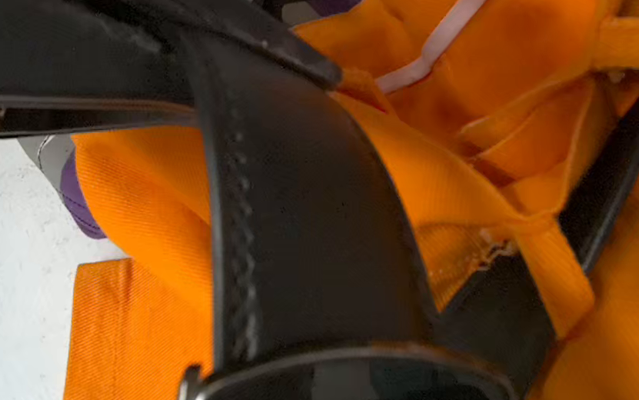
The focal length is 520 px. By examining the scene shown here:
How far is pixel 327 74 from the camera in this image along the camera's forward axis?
10.1cm

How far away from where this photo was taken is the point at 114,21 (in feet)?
0.26

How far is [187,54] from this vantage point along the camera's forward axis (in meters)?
0.08

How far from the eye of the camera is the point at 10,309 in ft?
0.88

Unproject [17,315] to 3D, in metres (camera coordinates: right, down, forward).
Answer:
(-0.151, 0.053, 0.265)

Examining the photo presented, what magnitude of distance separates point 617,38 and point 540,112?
28 mm

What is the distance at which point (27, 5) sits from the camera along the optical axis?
0.234 ft

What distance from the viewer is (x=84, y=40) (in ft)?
0.25

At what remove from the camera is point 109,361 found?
0.24 m

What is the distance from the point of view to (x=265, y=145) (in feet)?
0.23

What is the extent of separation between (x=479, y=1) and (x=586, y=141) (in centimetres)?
9.7

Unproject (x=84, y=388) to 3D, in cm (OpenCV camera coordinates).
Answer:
(-10.4, 7.6, 23.5)

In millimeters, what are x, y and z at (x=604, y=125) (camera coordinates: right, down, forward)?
(68, -17, 123)

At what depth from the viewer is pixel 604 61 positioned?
118 millimetres
